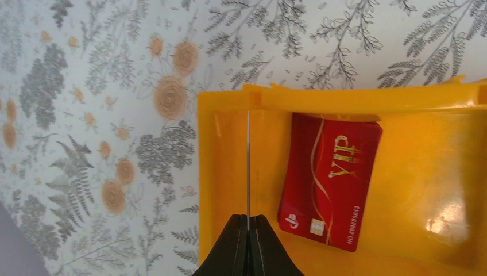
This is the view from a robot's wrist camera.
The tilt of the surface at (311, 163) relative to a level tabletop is 4 degrees.
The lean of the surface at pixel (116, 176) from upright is 90 degrees.
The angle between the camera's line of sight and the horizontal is 64 degrees.
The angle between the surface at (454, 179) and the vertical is 89 degrees.
